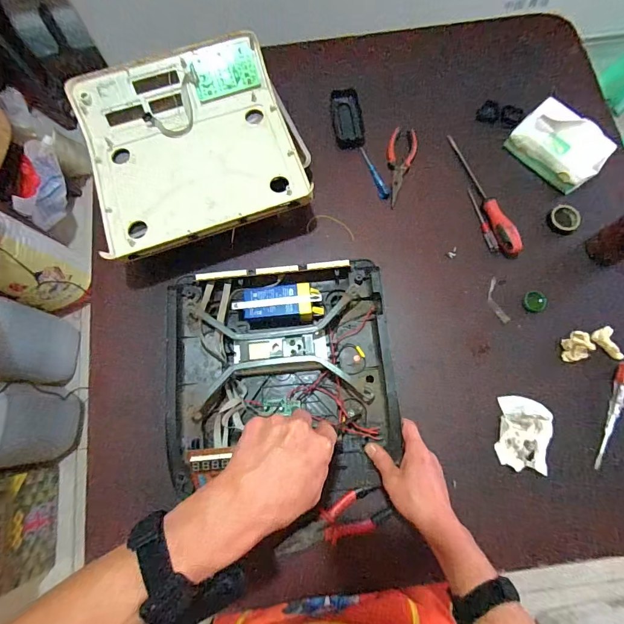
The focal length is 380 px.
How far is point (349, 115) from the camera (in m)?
0.70
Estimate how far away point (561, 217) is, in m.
0.64
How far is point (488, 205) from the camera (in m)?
0.64
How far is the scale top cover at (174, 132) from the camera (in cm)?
63.6
